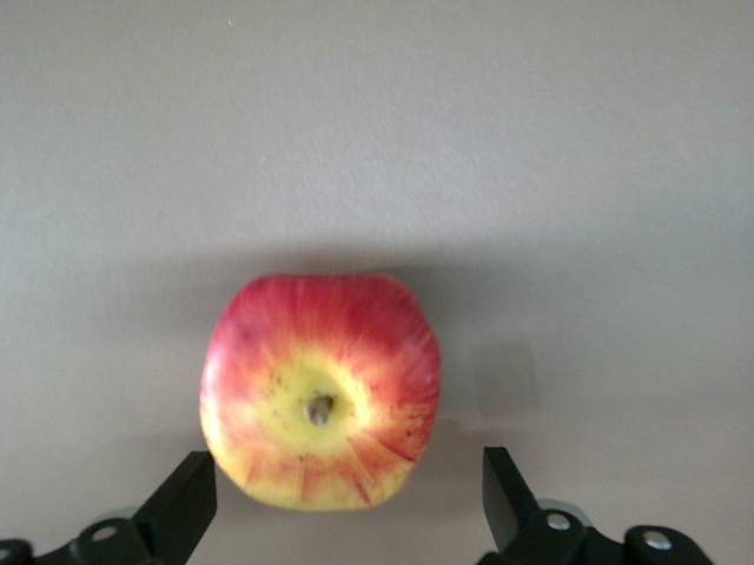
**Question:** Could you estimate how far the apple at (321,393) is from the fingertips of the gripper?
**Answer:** 0.06 m

